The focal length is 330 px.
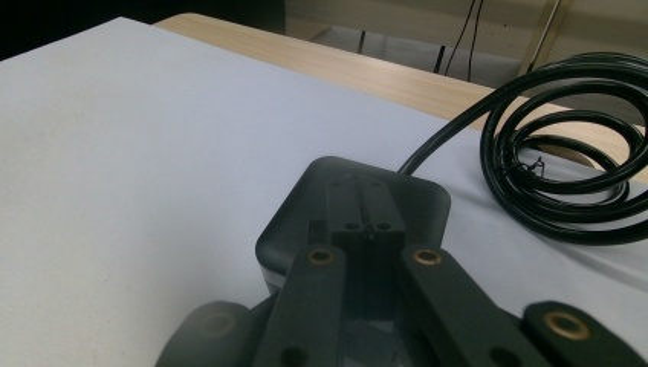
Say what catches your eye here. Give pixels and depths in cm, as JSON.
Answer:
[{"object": "black box", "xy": [352, 214], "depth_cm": 8.6}]

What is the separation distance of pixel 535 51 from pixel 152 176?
131.1 cm

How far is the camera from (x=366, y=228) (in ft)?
0.260

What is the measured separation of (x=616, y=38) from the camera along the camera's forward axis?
100.3 centimetres

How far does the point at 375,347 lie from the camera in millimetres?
94

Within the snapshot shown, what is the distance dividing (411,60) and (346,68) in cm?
117.7

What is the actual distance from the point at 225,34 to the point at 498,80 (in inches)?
45.27

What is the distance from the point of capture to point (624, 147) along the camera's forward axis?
24.2 centimetres

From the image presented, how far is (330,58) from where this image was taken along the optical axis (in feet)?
1.224

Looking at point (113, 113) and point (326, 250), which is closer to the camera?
point (326, 250)

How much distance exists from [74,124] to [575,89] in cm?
36.2

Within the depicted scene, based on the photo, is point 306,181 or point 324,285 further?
point 306,181

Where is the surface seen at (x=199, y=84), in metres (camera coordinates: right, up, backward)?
(-0.116, 0.092, -0.309)

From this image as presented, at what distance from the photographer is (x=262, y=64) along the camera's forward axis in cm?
32.9

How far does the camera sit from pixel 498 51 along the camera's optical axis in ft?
3.933

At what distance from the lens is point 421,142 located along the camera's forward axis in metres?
0.233

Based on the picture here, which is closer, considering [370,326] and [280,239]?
[370,326]

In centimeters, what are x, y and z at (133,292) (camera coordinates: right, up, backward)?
(-9.6, -5.5, -16.7)
